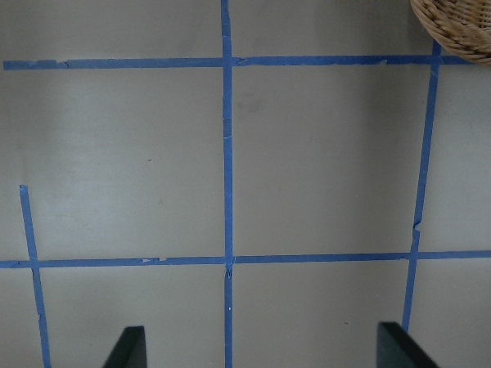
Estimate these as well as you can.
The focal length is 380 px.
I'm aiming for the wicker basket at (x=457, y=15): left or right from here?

Right

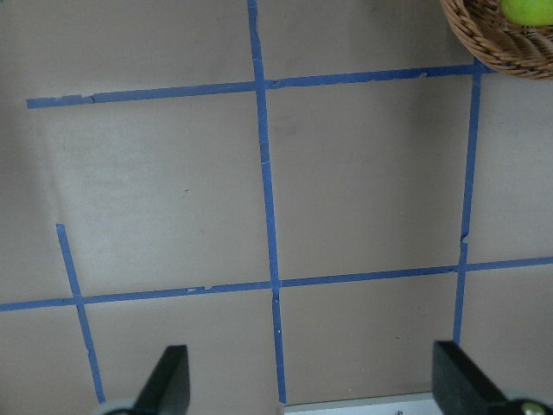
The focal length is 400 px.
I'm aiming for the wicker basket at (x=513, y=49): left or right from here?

Right

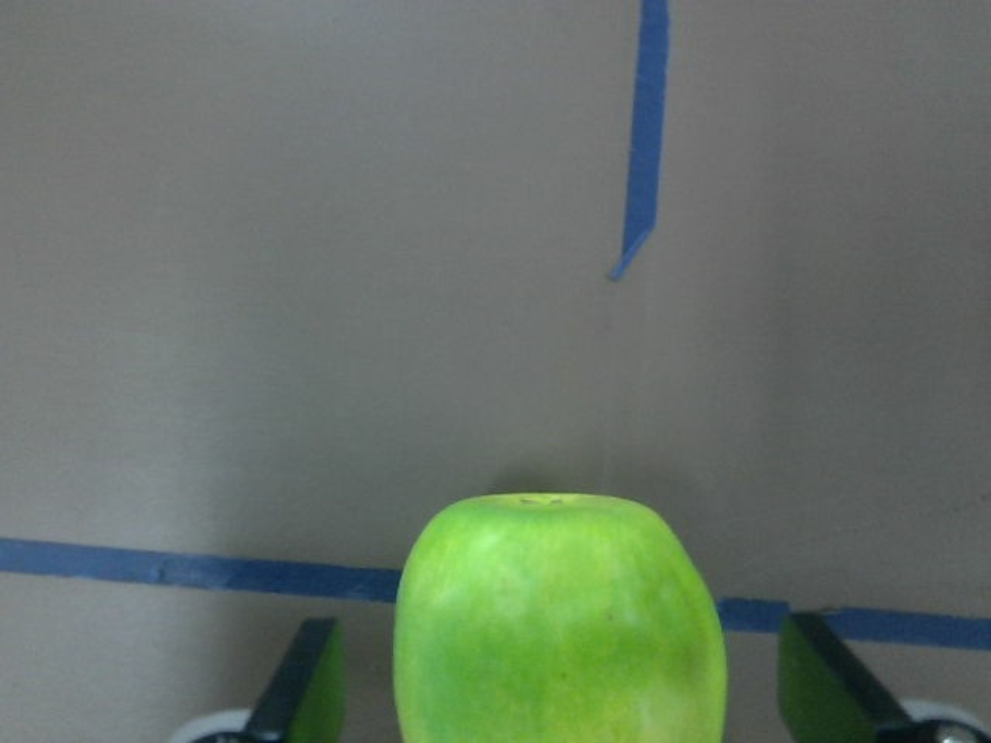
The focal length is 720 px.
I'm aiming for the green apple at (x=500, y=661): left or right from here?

Left

